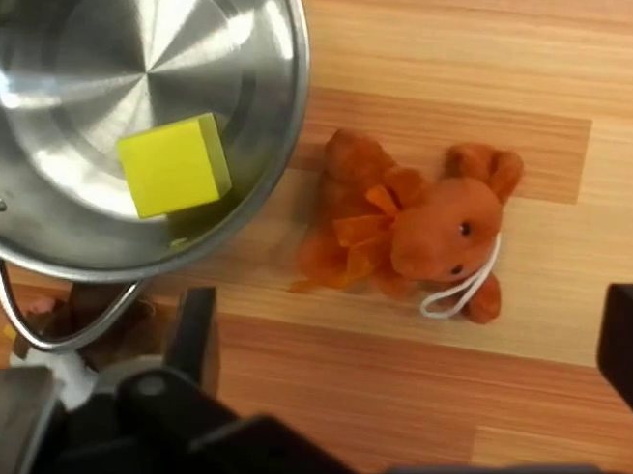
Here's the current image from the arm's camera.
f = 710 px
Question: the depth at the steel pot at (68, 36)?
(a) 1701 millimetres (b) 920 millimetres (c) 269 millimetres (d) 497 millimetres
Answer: c

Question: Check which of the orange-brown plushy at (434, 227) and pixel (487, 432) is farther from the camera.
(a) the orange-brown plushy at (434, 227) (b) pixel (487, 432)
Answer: b

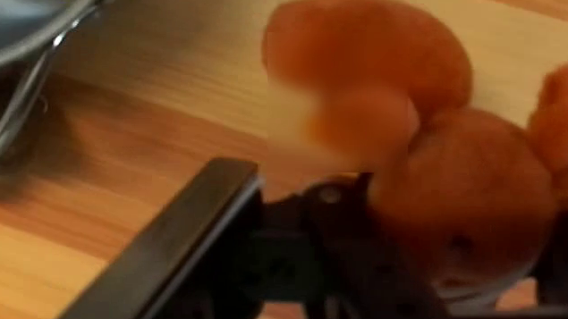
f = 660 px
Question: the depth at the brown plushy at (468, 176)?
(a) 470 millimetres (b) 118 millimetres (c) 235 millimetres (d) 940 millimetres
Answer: b

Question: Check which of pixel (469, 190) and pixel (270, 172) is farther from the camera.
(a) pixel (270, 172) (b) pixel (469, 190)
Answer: a

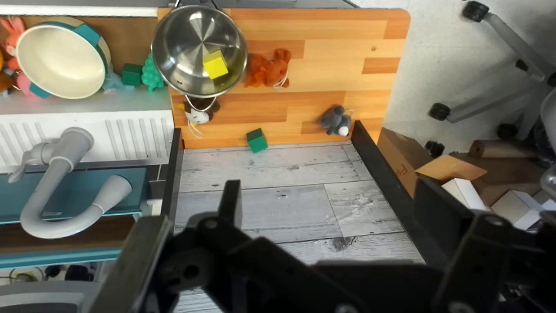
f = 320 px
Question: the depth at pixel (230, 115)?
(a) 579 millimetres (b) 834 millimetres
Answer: a

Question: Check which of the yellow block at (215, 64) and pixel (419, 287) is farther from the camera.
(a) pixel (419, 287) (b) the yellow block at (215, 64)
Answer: b

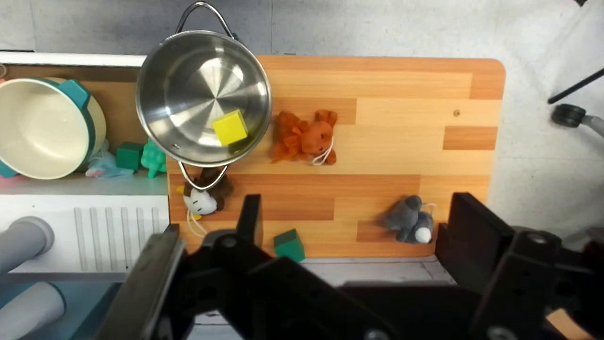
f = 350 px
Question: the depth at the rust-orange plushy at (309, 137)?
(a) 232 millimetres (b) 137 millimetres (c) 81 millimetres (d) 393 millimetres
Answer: d

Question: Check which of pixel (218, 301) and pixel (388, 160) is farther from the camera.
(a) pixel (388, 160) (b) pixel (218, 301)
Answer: a

